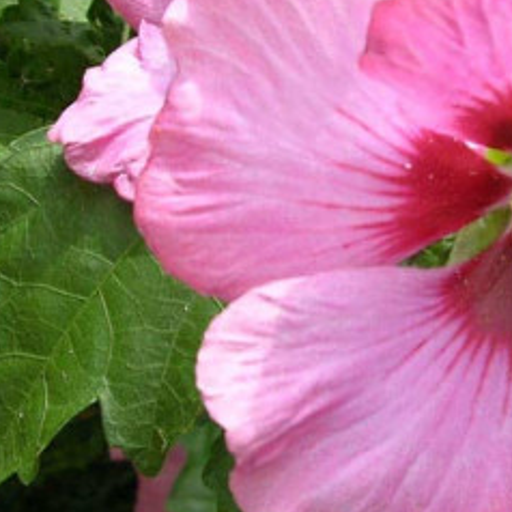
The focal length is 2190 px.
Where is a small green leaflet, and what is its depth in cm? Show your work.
Pixel: (63, 325)
Edges: (33, 476), (41, 132)
Size in pixels = √((41 - 33)² + (476 - 132)²) = 344 px
Actual size ≈ 4.6 cm
Depth = focal length × actual size / size in pixels = 2190 × 4.6 / 344 = 29.3 cm
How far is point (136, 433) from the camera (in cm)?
28.9
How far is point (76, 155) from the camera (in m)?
0.285
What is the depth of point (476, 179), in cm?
28.1
